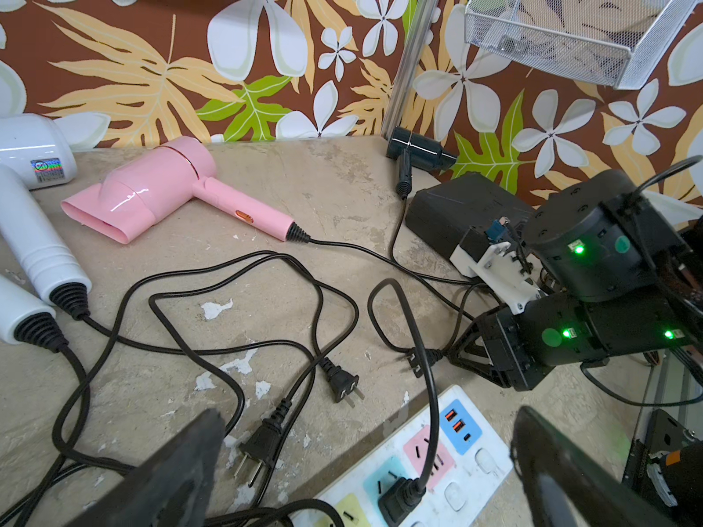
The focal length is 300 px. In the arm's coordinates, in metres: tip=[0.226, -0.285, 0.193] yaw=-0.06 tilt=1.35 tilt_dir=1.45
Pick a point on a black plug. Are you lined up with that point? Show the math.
Black plug: pixel (260, 447)
Going straight down, the gripper lands: below the image
Offset right in the image: about -0.038 m
Offset up in the image: about 0.046 m
Image right, in the arm's axes = (cos(yaw), sin(yaw)) = (cos(-0.06), sin(-0.06)) = (0.998, -0.060)
Image up, in the arm's axes = (-sin(yaw), cos(yaw)) = (0.060, 0.998)
Move = offset right * image right + offset up * image up = -0.038 * (0.998, -0.060) + 0.046 * (0.060, 0.998) = (-0.035, 0.048) m
Goal = tip + move = (0.226, -0.285) + (-0.035, 0.048) = (0.191, -0.237) m
Length of the move = sqrt((-0.035)^2 + 0.048^2) = 0.059 m
Lined up (within 0.02 m)? 0.059 >= 0.02, so no
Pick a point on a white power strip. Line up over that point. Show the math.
White power strip: pixel (474, 465)
Going straight down, the gripper lands: below the image
Offset right in the image: about 0.137 m
Offset up in the image: about 0.046 m
Image right, in the arm's axes = (cos(yaw), sin(yaw)) = (cos(-0.06), sin(-0.06)) = (0.998, -0.060)
Image up, in the arm's axes = (-sin(yaw), cos(yaw)) = (0.060, 0.998)
Move = offset right * image right + offset up * image up = 0.137 * (0.998, -0.060) + 0.046 * (0.060, 0.998) = (0.139, 0.038) m
Goal = tip + move = (0.226, -0.285) + (0.139, 0.038) = (0.365, -0.247) m
Length of the move = sqrt(0.139^2 + 0.038^2) = 0.144 m
Lined up before moving (within 0.02 m)? 0.144 >= 0.02, so no
